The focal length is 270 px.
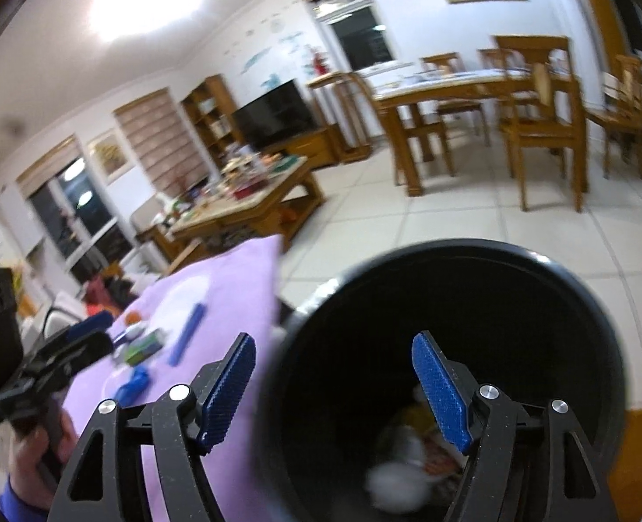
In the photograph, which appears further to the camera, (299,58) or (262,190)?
(299,58)

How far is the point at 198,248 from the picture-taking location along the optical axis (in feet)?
3.851

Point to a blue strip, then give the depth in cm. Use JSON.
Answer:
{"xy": [189, 333], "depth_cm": 30.4}

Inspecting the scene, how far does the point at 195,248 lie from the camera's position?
3.805 feet

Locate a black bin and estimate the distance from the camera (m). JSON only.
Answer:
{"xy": [460, 246], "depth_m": 0.218}

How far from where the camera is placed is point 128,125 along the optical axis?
2.797m

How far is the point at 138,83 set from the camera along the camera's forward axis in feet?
9.112

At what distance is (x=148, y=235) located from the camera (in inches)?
109.33

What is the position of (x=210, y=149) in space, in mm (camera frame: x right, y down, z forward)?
(-1817, -1831, 3939)

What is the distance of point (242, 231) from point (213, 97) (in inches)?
106.34

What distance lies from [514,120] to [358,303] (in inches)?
55.78

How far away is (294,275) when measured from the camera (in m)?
1.666

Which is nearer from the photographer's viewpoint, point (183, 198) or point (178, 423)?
point (178, 423)

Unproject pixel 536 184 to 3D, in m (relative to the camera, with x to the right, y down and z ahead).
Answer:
(1.458, -0.545, 1.367)

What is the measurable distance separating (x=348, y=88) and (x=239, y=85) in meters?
1.744

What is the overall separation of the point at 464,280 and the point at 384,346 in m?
0.104

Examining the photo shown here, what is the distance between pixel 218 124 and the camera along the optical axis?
355.0 centimetres

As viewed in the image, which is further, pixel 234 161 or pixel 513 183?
pixel 234 161

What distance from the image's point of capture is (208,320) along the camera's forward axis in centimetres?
30.5

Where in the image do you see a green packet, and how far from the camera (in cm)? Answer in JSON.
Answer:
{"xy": [145, 351], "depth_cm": 32.3}

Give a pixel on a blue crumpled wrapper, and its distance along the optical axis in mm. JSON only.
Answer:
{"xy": [135, 383], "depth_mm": 261}
